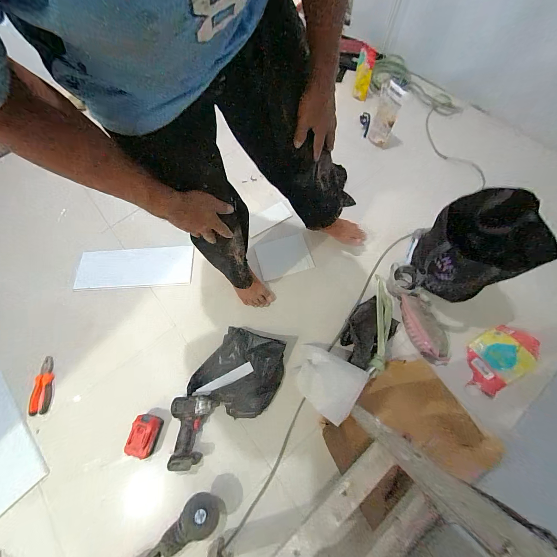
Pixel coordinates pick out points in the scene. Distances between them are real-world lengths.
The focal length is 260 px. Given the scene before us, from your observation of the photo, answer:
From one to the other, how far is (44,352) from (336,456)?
1.090 meters

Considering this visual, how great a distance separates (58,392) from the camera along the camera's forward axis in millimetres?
933

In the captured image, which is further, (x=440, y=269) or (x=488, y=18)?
(x=488, y=18)

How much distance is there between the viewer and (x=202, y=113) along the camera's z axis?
0.524 meters

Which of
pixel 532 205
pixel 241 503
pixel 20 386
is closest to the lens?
pixel 532 205

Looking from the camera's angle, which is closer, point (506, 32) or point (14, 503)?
point (14, 503)

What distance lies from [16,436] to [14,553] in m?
0.318

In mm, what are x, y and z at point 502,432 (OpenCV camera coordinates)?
(667, 460, 785)

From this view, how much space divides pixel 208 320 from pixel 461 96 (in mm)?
1645

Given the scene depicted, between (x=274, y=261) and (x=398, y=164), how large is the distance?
34.15 inches

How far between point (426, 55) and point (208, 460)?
82.68 inches

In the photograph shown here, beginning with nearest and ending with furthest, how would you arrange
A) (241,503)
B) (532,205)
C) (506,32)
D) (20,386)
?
(532,205), (241,503), (20,386), (506,32)

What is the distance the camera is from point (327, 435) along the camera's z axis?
75.9cm

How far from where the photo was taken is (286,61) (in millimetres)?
471

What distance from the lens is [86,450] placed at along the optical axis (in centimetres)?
88.6

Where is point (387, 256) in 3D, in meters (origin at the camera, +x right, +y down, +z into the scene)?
(0.442, -0.091, 1.070)

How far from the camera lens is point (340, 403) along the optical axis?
0.766 meters

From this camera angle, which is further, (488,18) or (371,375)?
(488,18)

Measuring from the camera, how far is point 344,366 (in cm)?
82.9

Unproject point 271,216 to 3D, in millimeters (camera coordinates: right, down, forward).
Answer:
(-31, -289, 1222)

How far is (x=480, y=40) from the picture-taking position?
1.228m

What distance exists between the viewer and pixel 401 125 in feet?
4.680

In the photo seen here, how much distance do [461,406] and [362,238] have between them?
0.650 metres
